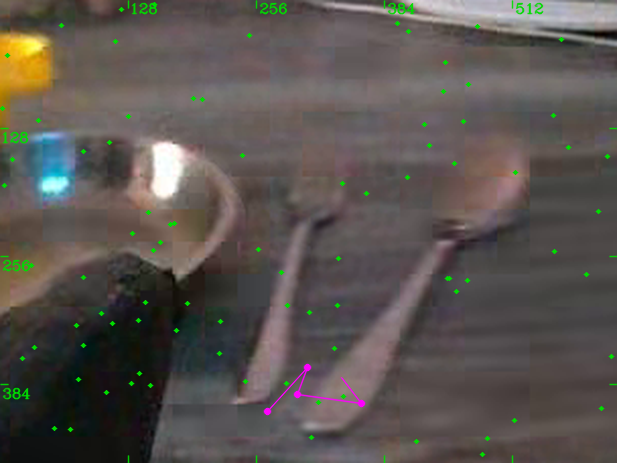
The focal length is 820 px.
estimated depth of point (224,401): 26.4 cm.
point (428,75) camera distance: 52.3 cm.
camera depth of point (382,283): 31.3 cm.
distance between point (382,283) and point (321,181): 8.8 cm.
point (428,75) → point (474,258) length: 22.7 cm.
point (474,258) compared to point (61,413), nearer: Point (61,413).
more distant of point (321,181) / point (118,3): Point (118,3).
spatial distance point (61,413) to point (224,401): 19.7 cm.
